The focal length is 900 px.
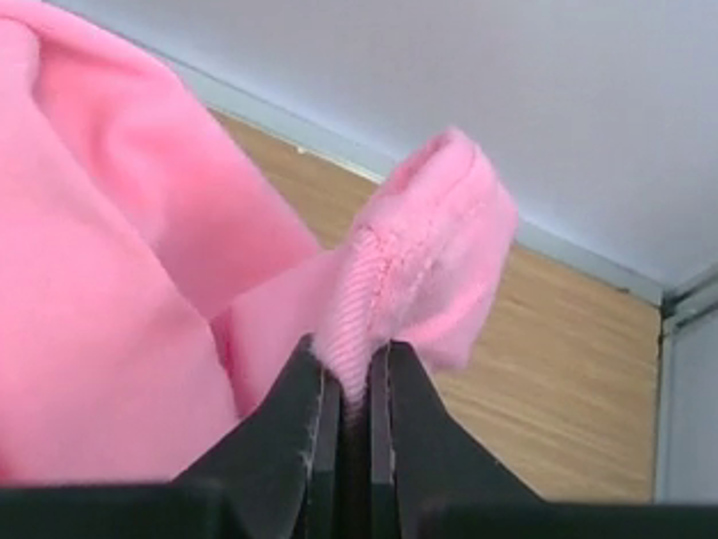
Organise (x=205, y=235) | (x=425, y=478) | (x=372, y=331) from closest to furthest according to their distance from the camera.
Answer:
(x=425, y=478) < (x=372, y=331) < (x=205, y=235)

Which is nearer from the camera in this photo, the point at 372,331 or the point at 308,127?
the point at 372,331

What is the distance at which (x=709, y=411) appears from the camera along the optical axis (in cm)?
70.2

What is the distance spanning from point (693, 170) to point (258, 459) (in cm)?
63.0

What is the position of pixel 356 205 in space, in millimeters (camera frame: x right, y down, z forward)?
(-1, -48, 674)

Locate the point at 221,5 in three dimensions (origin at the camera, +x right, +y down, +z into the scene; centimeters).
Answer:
(-9.6, -18.5, 62.7)

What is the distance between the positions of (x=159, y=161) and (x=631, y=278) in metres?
0.61

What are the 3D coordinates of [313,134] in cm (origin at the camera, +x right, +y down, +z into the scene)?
(-3.5, -10.4, 68.9)

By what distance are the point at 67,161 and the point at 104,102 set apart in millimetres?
23

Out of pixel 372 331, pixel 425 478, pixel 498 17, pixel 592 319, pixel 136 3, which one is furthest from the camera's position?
pixel 592 319

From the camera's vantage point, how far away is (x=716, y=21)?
1.777ft

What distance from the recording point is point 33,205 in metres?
0.21

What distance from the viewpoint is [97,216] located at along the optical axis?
0.21m

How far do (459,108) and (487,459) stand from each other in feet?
1.93

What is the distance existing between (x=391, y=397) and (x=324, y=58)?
1.845 ft

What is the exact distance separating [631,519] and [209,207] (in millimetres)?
207

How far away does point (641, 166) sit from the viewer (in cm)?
66.6

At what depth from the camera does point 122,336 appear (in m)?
0.20

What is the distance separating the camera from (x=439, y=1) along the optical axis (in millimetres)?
578

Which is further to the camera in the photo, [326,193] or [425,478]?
[326,193]

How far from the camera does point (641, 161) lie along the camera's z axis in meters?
0.66

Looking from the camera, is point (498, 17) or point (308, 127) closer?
point (498, 17)

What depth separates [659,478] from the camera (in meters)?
0.70
